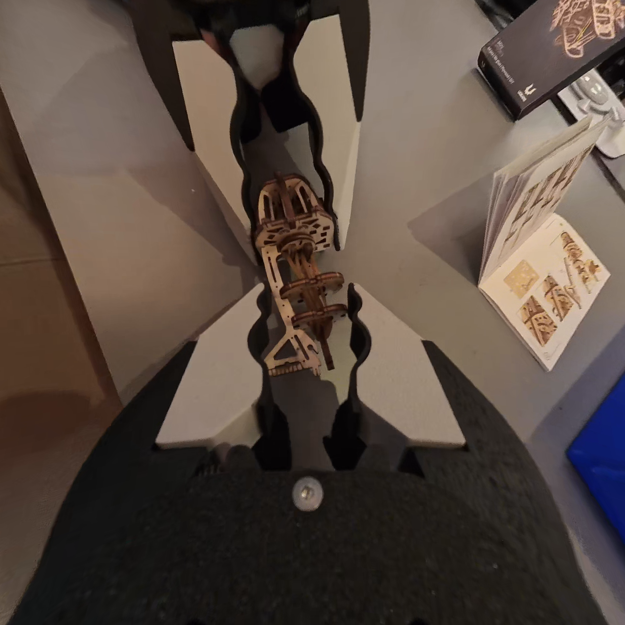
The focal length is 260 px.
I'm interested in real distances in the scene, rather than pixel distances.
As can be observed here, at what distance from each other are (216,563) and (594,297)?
374mm

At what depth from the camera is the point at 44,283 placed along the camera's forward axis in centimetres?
19.6

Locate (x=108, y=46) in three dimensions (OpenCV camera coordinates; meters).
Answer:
(-0.146, -0.190, 0.187)

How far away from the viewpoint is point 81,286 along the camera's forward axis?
140mm

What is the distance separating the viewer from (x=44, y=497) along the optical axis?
0.15 meters

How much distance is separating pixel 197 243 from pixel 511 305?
0.25m

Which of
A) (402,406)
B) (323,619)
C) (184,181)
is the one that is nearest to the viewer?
(323,619)

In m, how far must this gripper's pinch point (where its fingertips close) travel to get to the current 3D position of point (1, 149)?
0.23

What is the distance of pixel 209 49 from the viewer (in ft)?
0.38

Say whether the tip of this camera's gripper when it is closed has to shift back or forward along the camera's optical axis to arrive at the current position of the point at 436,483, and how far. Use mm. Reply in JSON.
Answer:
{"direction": "back", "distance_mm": 98}

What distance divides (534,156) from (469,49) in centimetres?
28.2

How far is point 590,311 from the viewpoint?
0.26m

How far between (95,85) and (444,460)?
28.0cm

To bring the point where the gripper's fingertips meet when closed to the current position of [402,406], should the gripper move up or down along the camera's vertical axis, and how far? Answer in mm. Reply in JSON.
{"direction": "down", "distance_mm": 40}

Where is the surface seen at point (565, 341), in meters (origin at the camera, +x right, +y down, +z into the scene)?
(0.223, 0.025, 0.231)

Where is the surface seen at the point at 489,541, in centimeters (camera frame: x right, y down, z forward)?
(2.9, 3.8, 4.4)

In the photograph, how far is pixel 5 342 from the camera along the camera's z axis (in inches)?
6.78

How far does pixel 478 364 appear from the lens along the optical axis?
0.20 metres

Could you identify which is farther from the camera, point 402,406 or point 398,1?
point 398,1

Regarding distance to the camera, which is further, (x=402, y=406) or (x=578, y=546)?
(x=578, y=546)

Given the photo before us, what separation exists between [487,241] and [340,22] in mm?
163

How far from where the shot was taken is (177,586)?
39 mm

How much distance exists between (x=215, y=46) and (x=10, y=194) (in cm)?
18.9

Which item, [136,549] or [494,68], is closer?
[136,549]

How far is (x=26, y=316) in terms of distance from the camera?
183mm

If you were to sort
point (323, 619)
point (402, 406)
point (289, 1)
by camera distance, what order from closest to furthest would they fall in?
point (323, 619) → point (402, 406) → point (289, 1)

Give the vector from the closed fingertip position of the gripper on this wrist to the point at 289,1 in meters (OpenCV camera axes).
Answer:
(-0.009, -0.118, -0.040)
